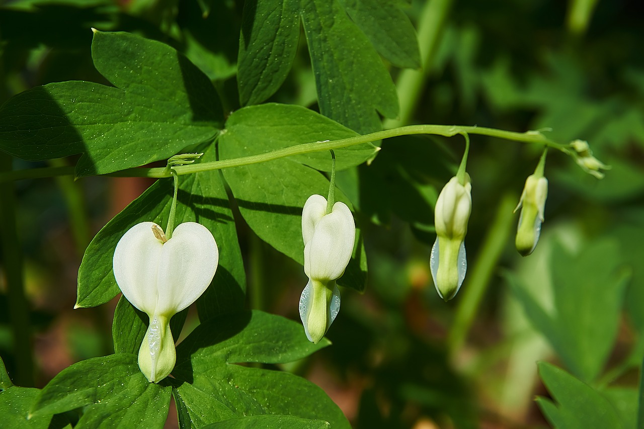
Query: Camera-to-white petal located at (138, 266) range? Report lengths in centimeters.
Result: 15.4
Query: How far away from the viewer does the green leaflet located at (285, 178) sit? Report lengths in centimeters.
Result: 17.1
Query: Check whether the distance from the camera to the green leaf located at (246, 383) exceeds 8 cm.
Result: Yes
